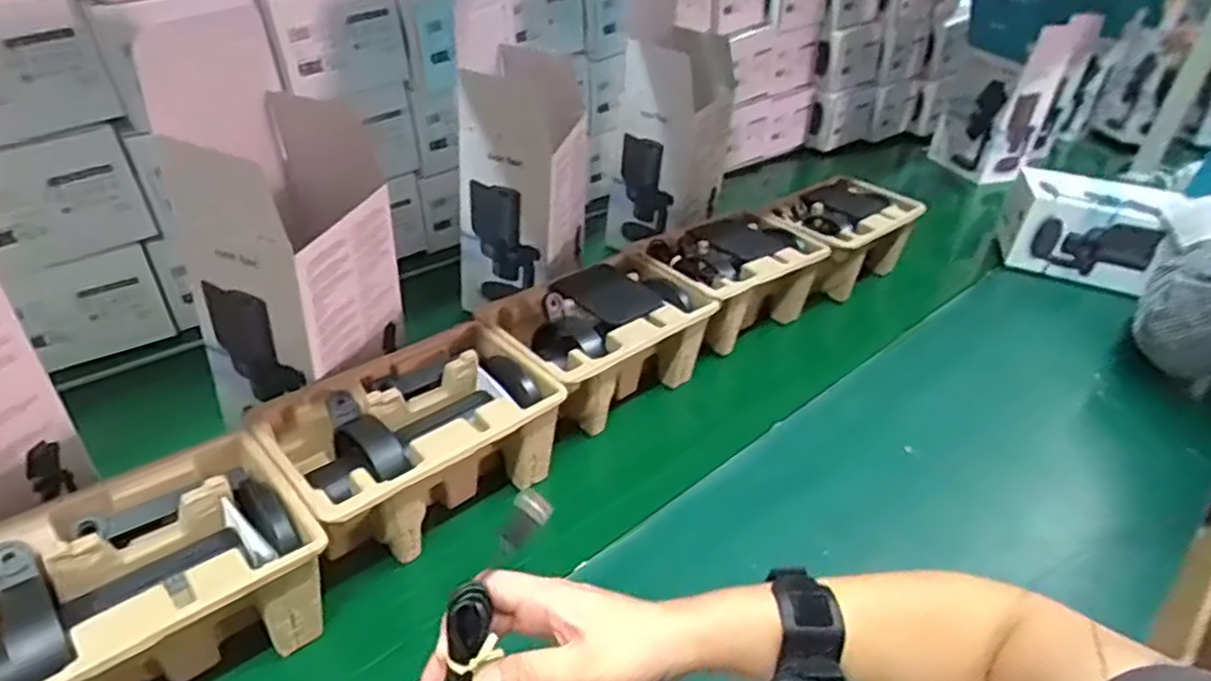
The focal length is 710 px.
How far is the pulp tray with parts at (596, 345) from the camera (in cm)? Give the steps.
Opposite edges: (475, 316), (717, 302)
Actual size: about 26.1 cm
Size in the image = sqrt((717 - 475)^2 + (316 - 302)^2) = 242 px
Distance = focal length * actual size / size in the image = 710 * 26.1 / 242 = 76.6 cm
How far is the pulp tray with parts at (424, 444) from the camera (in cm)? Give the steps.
Opposite edges: (303, 503), (535, 362)
Actual size: about 23.8 cm
Size in the image = sqrt((535 - 303)^2 + (503 - 362)^2) = 271 px
Distance = focal length * actual size / size in the image = 710 * 23.8 / 271 = 62.4 cm
